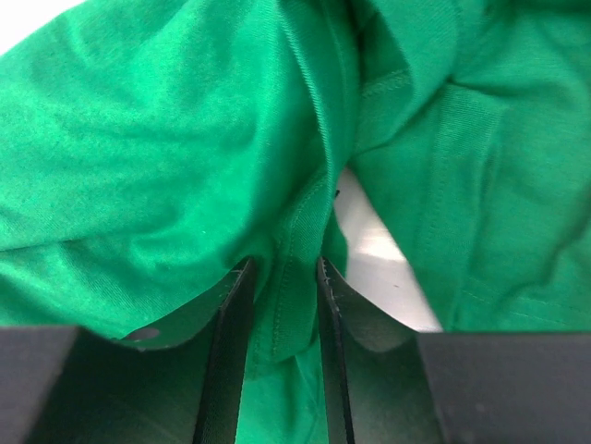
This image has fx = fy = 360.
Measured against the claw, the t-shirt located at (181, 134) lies left.
